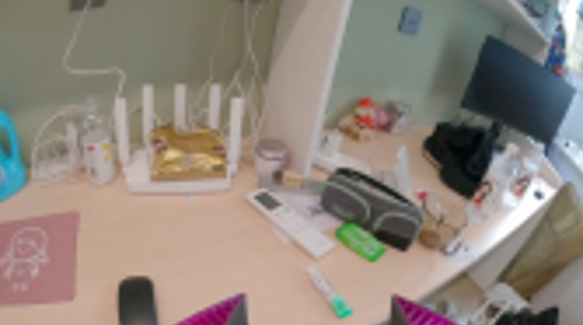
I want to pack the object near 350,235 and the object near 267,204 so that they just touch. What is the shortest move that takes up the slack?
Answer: ~3 cm
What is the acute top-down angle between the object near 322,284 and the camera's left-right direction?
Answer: ~57 degrees
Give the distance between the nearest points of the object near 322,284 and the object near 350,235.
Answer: ~10 cm
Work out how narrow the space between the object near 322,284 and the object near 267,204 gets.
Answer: ~4 cm
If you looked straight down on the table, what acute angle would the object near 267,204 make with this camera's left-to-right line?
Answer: ~45 degrees
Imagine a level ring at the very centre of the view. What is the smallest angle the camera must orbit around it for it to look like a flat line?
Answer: ~31 degrees
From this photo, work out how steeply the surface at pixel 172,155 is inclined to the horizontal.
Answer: ~51 degrees
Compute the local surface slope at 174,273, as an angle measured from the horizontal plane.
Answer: ~0 degrees
